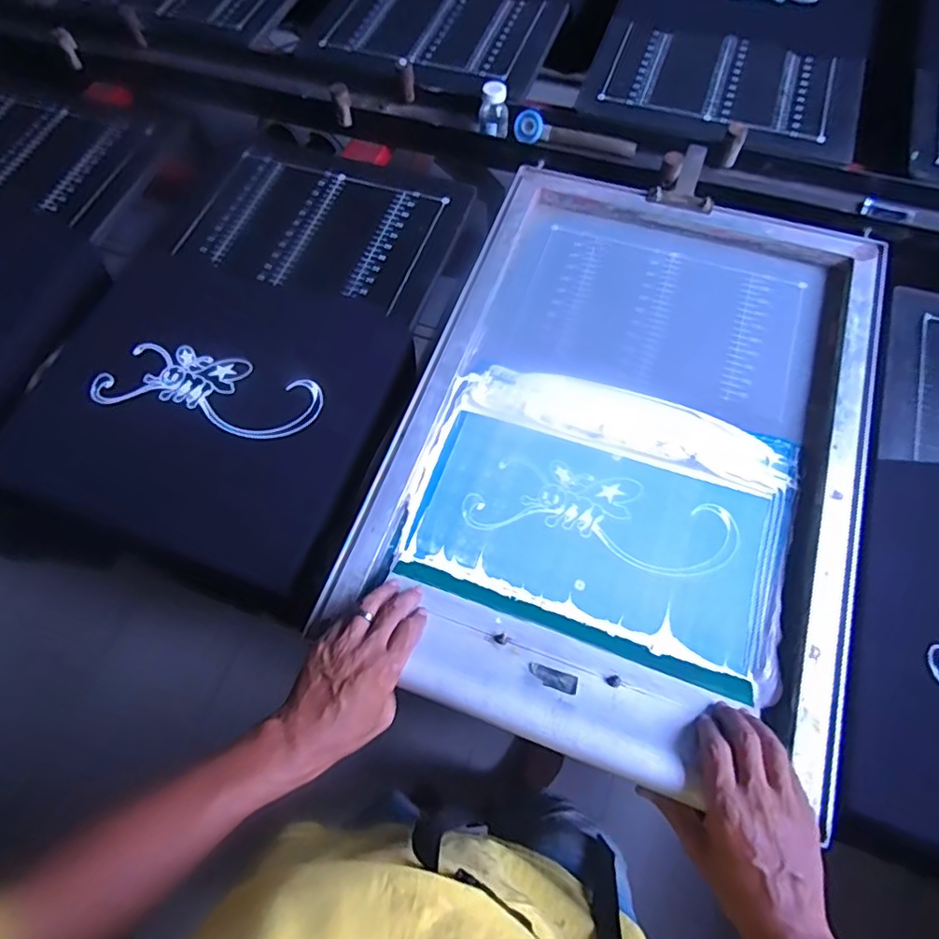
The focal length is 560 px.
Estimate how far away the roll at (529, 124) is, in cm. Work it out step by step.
Edges: (529, 108), (529, 145)
Physical size ≈ 5.3 cm
Apparent size = 145 − 108 = 37 px
Depth = focal length × physical size ÷ apparent size = 560 × 5.3 ÷ 37 = 80.2 cm
